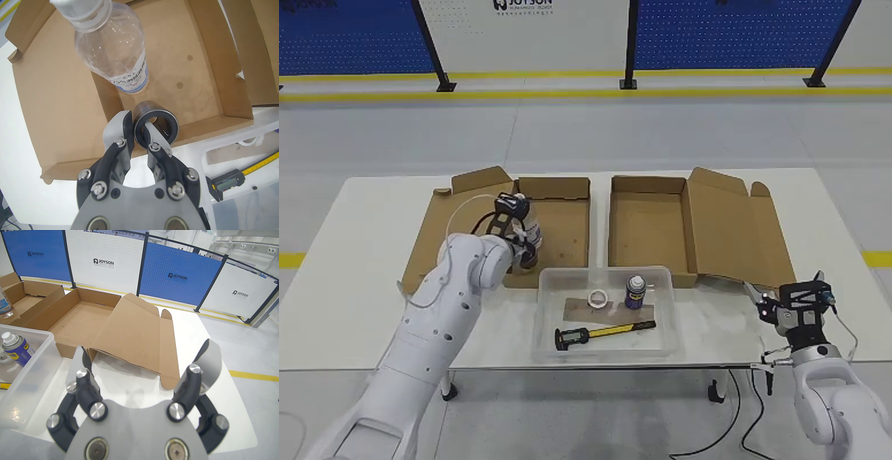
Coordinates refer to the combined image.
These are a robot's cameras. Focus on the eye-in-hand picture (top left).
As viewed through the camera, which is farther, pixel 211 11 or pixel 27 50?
pixel 27 50

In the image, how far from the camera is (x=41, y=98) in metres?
0.234

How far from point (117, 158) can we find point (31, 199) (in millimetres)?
467

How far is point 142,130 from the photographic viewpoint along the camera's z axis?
129 millimetres

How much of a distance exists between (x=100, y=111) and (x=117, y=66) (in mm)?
96

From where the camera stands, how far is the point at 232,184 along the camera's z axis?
20.4 cm

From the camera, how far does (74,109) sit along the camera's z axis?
0.639 feet

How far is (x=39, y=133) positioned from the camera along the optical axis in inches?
10.15

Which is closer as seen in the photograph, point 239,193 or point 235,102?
point 235,102

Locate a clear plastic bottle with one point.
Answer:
[113,50]

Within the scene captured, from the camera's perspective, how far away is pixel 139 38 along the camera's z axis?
8.7 centimetres

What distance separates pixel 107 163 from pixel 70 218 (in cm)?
38.2

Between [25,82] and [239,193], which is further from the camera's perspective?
[25,82]

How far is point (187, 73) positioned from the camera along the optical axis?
0.684 ft

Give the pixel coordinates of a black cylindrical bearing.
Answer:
(150, 106)

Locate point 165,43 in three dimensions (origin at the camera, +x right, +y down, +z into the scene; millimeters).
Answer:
(58, -156, 209)

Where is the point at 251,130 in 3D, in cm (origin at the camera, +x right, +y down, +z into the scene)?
(23.3, 2.2, 19.7)

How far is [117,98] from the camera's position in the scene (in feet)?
0.748

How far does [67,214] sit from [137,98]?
401 mm
